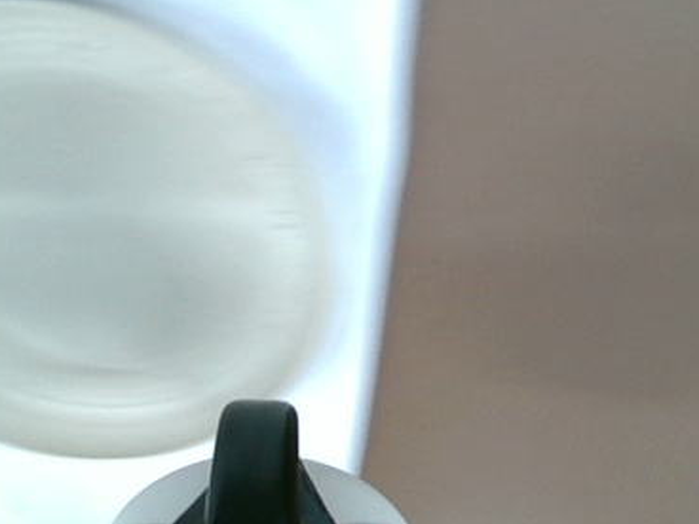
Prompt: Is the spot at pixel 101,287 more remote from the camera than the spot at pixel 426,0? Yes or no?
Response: Yes.

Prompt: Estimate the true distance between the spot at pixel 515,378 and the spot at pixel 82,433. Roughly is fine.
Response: ~22 cm.

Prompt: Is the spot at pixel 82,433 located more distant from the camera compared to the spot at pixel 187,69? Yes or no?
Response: Yes.

